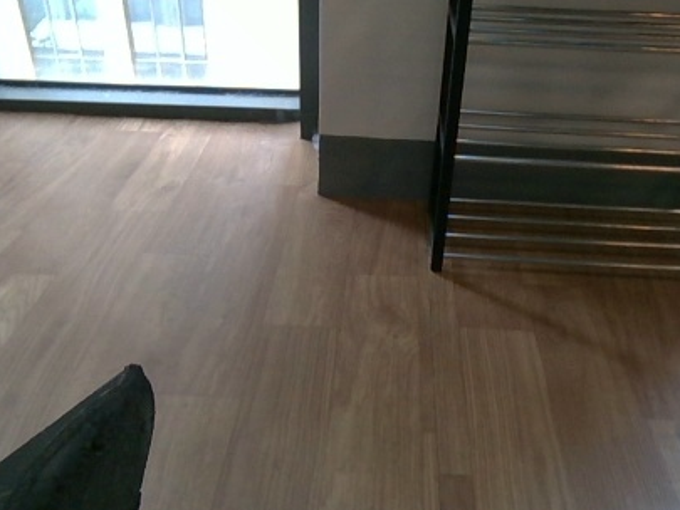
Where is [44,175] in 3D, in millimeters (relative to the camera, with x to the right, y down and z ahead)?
(-557, -151, 1274)

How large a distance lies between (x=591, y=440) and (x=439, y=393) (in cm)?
17.3

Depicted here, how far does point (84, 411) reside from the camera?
0.279 feet

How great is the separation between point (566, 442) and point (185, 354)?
18.04 inches

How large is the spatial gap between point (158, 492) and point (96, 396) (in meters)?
0.640

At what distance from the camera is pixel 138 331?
2.875ft

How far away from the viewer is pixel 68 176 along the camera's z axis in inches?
49.84

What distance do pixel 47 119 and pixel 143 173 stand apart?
0.394m

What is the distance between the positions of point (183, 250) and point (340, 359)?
0.349 m

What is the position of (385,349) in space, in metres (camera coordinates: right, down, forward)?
(0.057, 0.118, 0.838)

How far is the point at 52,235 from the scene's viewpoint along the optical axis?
108.5cm

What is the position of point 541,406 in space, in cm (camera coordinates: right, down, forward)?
(23.0, 17.3, 76.0)

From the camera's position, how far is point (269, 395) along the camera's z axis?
30.62 inches

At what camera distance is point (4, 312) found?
2.996 ft

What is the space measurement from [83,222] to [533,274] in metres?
0.727

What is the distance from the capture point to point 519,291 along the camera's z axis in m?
0.940

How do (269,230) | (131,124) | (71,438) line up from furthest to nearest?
(131,124), (269,230), (71,438)

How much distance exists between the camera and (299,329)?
0.873 meters

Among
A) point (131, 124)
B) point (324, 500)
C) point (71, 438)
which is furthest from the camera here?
point (131, 124)

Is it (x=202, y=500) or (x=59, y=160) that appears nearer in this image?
(x=202, y=500)

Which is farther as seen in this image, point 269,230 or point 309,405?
point 269,230

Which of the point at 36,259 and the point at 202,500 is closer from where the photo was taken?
the point at 202,500

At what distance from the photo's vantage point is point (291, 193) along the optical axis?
3.925 ft
